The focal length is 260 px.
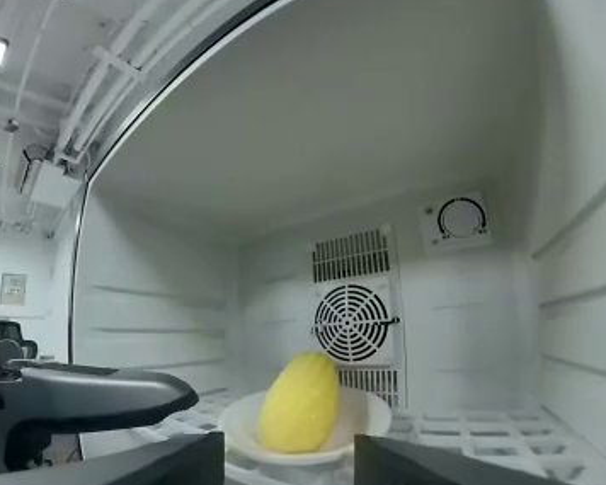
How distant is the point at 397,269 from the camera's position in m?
0.252

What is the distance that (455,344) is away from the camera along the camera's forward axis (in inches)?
8.05

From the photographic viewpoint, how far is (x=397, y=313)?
0.779ft

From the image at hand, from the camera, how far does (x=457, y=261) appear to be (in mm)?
227

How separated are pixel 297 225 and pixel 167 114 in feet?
0.636

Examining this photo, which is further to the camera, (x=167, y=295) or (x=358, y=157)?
(x=167, y=295)

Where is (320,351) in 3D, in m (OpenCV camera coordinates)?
(0.021, 0.117, 0.263)

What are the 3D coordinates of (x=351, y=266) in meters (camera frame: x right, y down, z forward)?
(0.052, 0.025, 0.278)

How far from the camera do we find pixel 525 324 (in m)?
0.178

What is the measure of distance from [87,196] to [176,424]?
232 mm

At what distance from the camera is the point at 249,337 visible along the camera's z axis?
0.318 m

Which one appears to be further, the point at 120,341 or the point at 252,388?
the point at 252,388

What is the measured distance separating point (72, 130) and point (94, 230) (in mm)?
2260

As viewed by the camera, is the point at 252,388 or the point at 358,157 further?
the point at 252,388

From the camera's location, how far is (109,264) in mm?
216

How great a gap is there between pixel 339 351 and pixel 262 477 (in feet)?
0.558

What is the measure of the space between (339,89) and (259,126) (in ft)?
0.204

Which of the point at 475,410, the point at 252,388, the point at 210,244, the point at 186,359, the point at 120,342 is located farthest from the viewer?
the point at 210,244

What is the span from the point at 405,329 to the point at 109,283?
29.2 cm

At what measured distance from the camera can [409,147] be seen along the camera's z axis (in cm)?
20.6

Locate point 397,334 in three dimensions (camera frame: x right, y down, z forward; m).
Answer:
(0.093, 0.085, 0.231)

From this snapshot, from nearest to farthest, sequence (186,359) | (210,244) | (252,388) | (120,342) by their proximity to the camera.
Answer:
(120,342) → (186,359) → (252,388) → (210,244)

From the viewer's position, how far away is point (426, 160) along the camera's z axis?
0.220m
